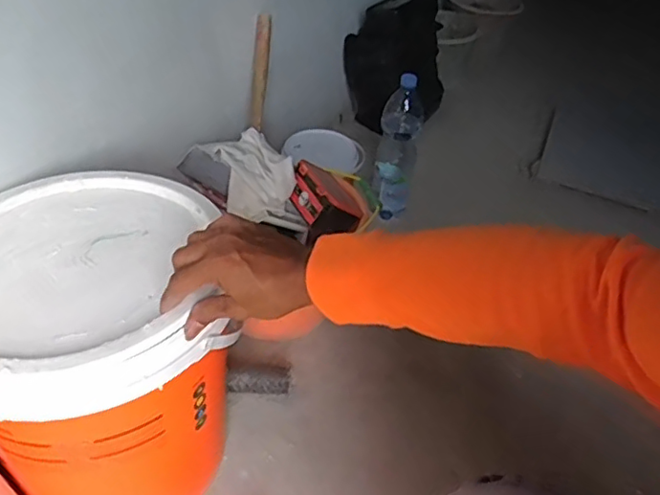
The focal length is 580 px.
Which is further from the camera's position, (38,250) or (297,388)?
(297,388)

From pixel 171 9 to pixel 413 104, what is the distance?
0.49m

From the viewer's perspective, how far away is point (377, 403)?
37.41 inches

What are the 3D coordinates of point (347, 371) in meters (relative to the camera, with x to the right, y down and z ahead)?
(0.031, 0.204, 0.989)

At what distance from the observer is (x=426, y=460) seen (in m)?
0.88

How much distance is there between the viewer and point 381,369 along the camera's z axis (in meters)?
0.99

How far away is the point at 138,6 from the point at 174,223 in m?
0.41

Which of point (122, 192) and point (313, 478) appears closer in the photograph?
point (122, 192)

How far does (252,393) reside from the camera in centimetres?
95.0

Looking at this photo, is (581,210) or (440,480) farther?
(581,210)

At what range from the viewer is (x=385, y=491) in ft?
2.80

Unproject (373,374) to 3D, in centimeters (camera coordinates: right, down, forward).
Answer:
(7.4, 20.9, 98.7)

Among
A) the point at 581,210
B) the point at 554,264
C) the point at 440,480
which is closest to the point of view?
the point at 554,264

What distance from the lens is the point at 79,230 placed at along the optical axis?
0.67 meters

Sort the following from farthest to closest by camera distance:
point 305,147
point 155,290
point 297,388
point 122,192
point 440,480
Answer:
1. point 305,147
2. point 297,388
3. point 440,480
4. point 122,192
5. point 155,290

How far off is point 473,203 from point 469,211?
0.098 feet

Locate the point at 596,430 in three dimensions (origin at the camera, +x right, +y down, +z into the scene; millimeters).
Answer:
(413, 280, 901)

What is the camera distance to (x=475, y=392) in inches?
37.98

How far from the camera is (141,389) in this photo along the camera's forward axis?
0.56 m

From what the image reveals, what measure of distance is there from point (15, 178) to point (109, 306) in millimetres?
271

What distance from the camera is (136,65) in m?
0.90

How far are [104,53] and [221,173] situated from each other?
256mm

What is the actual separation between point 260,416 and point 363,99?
0.97 metres
